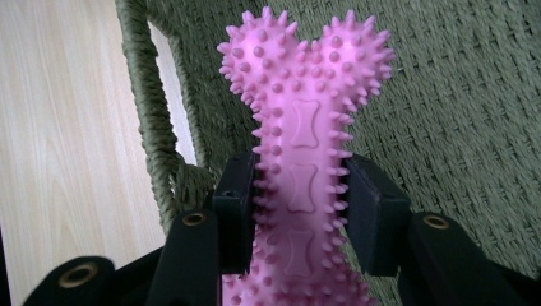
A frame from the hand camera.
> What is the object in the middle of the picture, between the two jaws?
A spiky bone-shaped toy
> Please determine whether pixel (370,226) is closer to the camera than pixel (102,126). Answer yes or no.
Yes
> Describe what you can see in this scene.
A pink bone-shaped toy covered in small spikes sits between the two black jaws of a gripper. Behind it is a green woven basket. A light wood-look surface is visible on the left.
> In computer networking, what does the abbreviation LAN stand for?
Local area network
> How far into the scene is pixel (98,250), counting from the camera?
24.1 centimeters
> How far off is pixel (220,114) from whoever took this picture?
20.6 centimeters
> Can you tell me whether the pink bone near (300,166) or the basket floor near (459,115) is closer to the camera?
The pink bone
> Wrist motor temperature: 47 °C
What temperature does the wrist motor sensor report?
47 °C
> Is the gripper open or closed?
Partly open, with an object between its jaws
